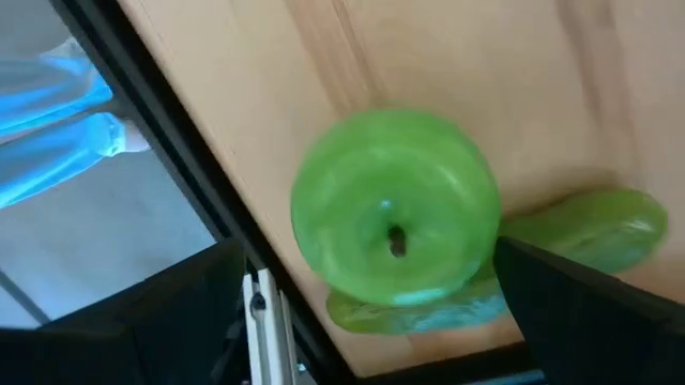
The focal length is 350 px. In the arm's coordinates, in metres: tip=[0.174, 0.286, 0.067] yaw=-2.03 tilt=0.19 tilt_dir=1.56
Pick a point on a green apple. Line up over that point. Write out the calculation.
Green apple: at (395, 209)
Going straight down, the gripper lands at: (378, 220)
Error right in the image ≈ 0.007 m
Error up in the image ≈ 0.004 m
Image right, in the arm's axes = (cos(yaw), sin(yaw)) = (cos(-2.03), sin(-2.03)) = (-0.443, -0.896)
Image up, in the arm's axes = (-sin(yaw), cos(yaw)) = (0.896, -0.443)
Move = error right × image right + error up × image up = 0.007 × (-0.443, -0.896) + 0.004 × (0.896, -0.443) = (0.000, -0.008) m
Goal = tip + move = (0.174, 0.286) + (0.000, -0.008) = (0.174, 0.278) m
Length of the move = √(0.000² + (-0.008)²) = 0.008 m
Lined up already (within 0.02 m)? 0.008 < 0.02, so yes
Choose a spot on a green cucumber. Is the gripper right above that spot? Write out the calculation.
Green cucumber: at (584, 231)
Going straight down, the gripper lands at: (378, 220)
Error right in the image ≈ 0.092 m
Error up in the image ≈ -0.020 m
Image right, in the arm's axes = (cos(yaw), sin(yaw)) = (cos(-2.03), sin(-2.03)) = (-0.443, -0.896)
Image up, in the arm's axes = (-sin(yaw), cos(yaw)) = (0.896, -0.443)
Move = error right × image right + error up × image up = 0.092 × (-0.443, -0.896) + (-0.020) × (0.896, -0.443) = (-0.059, -0.074) m
Goal = tip + move = (0.174, 0.286) + (-0.059, -0.074) = (0.115, 0.212) m
Length of the move = √((-0.059)² + (-0.074)²) = 0.095 m
Lined up (within 0.02 m)? 0.095 ≥ 0.02, so no
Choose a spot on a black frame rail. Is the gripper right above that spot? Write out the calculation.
Black frame rail: at (191, 172)
Going straight down, the gripper lands at: (378, 220)
Error right in the image ≈ -0.102 m
Error up in the image ≈ -0.007 m, after correcting for the viewing angle (in raw pixels, the point is above the landing spot)
Image right, in the arm's axes = (cos(yaw), sin(yaw)) = (cos(-2.03), sin(-2.03)) = (-0.443, -0.896)
Image up, in the arm's axes = (-sin(yaw), cos(yaw)) = (0.896, -0.443)
Move = error right × image right + error up × image up = -0.102 × (-0.443, -0.896) + (-0.007) × (0.896, -0.443) = (0.039, 0.094) m
Goal = tip + move = (0.174, 0.286) + (0.039, 0.094) = (0.213, 0.380) m
Length of the move = √(0.039² + 0.094²) = 0.102 m
Lined up (within 0.02 m)? 0.102 ≥ 0.02, so no
